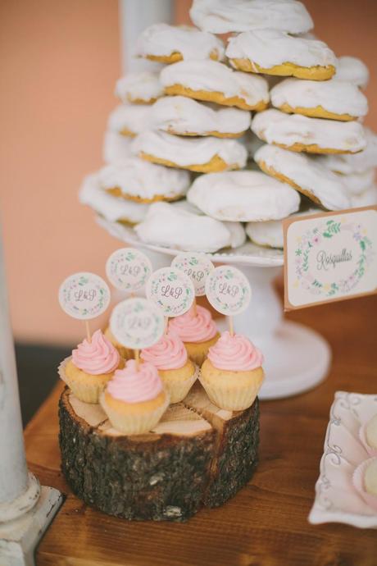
**How far is the pink frosted cupcake on plate at pixel (233, 372) from where the picture was taken (centimeters)?**
62.5cm.

**Next, the distance between the wood log slice at pixel (157, 458) and the white cake stand at pixel (261, 317). Give it in centimeters.**
Straight line: 23.4cm.

**does the camera sit more than 100cm from the wood log slice**
no

**How far back from the lens is the cupcake topper at pixel (228, 291) (centimeters)?**
Estimated at 62.6cm.

**What is the distance between the camera and the white cake stand (centimeters)?**
It's roughly 80.0cm from the lens.

**what is distance between the cupcake topper at pixel (228, 291) and the spot at (175, 218)
Give it in centimeters.**
~9.8cm

**Estimate the camera's range to the glazed doughnut at pixel (190, 152). Give it in centimeters.**
Somewhere near 70.6cm.

**Farther one, the spot at (81, 72) or the spot at (125, 215)?**
The spot at (81, 72) is the farther one.

